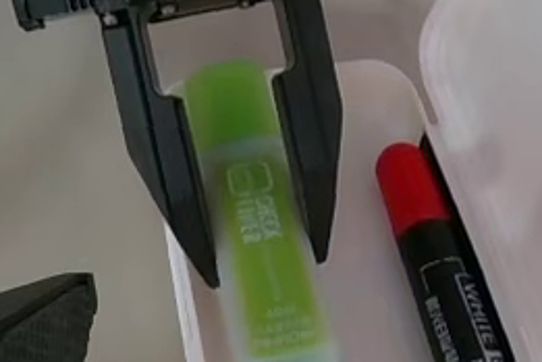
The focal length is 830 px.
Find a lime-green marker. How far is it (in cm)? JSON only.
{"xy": [285, 350], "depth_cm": 20.0}
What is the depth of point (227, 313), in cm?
21.0
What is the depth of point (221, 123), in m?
0.226
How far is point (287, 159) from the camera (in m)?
0.206
